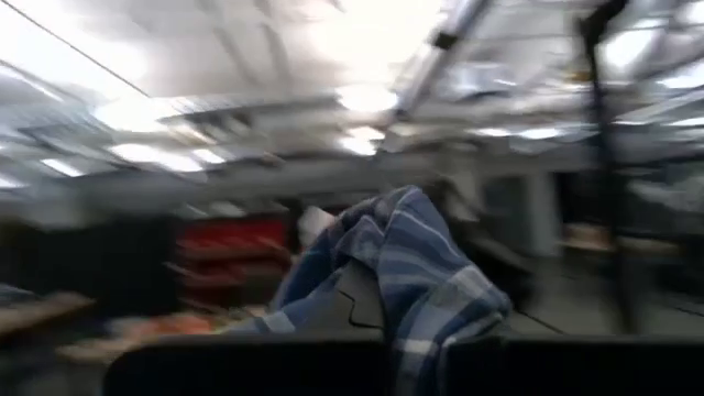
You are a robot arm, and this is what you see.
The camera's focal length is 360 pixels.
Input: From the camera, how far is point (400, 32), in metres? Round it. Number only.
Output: 2.9
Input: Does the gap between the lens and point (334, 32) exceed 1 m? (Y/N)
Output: Y
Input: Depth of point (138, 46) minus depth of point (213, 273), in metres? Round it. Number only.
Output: -0.8
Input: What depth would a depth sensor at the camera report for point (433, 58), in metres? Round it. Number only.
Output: 1.9
